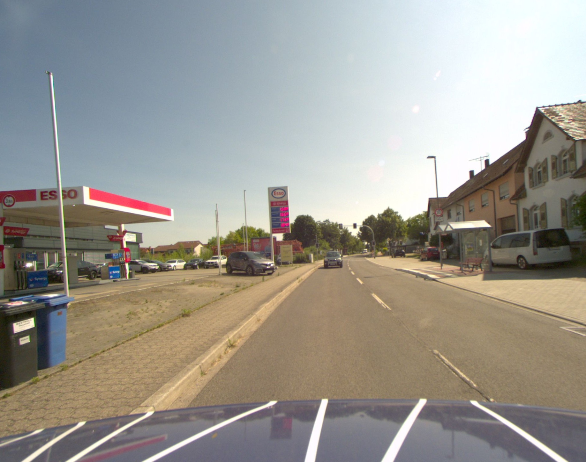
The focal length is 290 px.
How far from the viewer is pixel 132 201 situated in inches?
690

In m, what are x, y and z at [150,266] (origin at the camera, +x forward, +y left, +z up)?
(33.61, 15.32, -4.05)

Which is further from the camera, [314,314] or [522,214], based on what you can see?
[522,214]

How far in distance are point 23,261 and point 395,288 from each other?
17387 mm

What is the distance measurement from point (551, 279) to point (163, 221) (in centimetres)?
2214

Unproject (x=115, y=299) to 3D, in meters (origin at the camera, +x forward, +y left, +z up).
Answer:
(10.79, 6.12, -2.46)

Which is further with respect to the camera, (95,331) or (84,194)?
(84,194)

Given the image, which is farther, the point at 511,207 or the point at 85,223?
the point at 511,207

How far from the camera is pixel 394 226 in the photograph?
7101cm

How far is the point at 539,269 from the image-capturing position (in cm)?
1296

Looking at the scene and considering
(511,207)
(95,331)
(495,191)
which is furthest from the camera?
(495,191)

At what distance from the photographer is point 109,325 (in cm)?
704

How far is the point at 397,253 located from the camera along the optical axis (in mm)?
46659

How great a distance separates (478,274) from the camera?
43.3 feet

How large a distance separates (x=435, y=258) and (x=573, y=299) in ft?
83.0

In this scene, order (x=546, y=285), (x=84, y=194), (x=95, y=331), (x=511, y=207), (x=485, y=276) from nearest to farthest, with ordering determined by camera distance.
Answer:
(x=95, y=331) → (x=546, y=285) → (x=485, y=276) → (x=84, y=194) → (x=511, y=207)

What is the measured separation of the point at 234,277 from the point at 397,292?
10980 mm

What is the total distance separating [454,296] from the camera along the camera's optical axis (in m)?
8.94

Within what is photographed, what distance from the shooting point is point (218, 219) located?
2001cm

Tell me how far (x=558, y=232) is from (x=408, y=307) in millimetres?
10934

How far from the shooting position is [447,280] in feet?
41.1

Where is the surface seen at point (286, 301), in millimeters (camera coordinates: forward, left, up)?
(9911, 174, -2465)

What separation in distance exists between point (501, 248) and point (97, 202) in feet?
69.8
